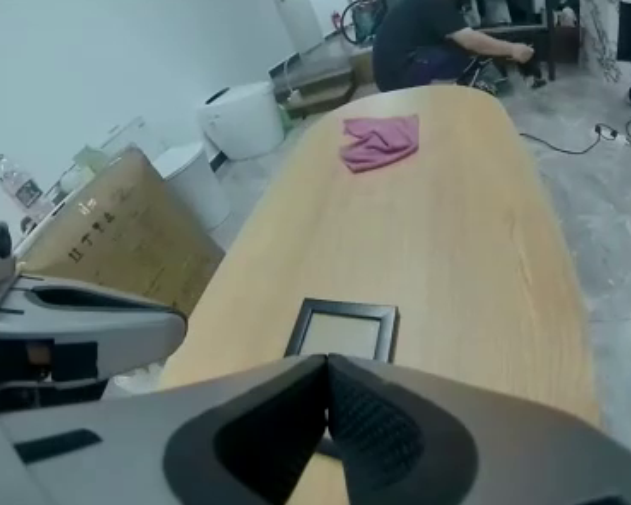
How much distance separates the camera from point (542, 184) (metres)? Around 0.3 m
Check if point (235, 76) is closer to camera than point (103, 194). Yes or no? No
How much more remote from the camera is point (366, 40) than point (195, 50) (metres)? Around 0.6 m
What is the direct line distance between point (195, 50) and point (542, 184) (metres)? Around 2.4 m
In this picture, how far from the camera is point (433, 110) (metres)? Around 0.5 m
